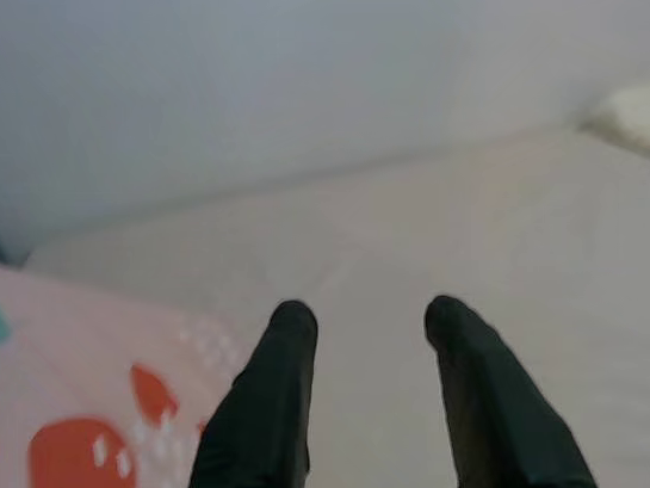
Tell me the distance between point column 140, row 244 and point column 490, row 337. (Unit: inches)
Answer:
About 32.4in, straight-line.
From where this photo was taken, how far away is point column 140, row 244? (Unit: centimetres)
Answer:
Depth: 83.4cm.
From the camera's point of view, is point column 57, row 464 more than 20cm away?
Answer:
Yes.
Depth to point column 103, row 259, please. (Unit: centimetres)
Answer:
About 81.4cm from the camera.
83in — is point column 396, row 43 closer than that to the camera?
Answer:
Yes.
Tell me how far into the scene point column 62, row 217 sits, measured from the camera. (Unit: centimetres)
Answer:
85.4cm or so.
